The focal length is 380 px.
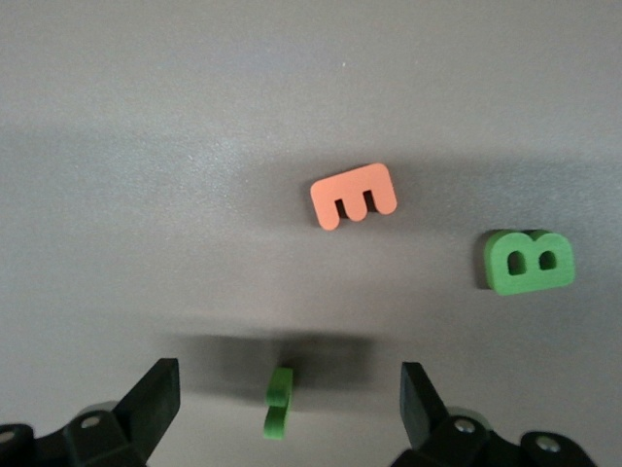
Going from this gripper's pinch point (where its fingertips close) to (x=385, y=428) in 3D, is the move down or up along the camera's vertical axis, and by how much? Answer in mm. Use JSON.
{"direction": "down", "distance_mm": 25}

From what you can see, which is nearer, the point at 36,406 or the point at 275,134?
the point at 275,134

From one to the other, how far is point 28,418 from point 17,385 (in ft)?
0.058

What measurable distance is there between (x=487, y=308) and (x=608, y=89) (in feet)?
0.319

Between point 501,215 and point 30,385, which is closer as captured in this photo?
point 501,215

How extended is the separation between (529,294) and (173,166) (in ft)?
0.525

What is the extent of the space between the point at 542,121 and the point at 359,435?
15.6 centimetres

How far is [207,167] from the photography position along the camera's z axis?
158 mm

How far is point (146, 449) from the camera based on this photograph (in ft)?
0.406

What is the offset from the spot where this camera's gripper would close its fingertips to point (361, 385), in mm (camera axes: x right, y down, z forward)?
(31, 4, 5)

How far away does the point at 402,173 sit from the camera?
15.4 cm

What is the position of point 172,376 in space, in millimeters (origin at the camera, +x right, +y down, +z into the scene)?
(-55, 53, 145)

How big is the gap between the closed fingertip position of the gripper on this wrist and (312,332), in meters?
0.023

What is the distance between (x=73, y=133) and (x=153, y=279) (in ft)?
0.232

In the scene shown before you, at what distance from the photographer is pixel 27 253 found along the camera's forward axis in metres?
0.169

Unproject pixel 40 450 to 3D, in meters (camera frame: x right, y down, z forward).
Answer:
(-0.074, 0.058, 0.102)

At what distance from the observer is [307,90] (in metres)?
0.151

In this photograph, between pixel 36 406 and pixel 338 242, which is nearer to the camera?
pixel 338 242

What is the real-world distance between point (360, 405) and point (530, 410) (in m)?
0.075

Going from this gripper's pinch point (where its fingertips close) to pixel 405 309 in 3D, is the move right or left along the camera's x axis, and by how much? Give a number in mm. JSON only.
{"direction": "right", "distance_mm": 50}

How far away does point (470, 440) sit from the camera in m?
0.099

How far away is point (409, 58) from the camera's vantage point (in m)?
0.147

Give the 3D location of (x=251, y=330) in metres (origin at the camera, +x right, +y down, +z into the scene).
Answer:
(-0.028, 0.041, 0.168)

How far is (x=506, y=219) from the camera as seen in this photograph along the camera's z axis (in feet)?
0.506

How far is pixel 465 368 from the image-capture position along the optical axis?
0.541 feet
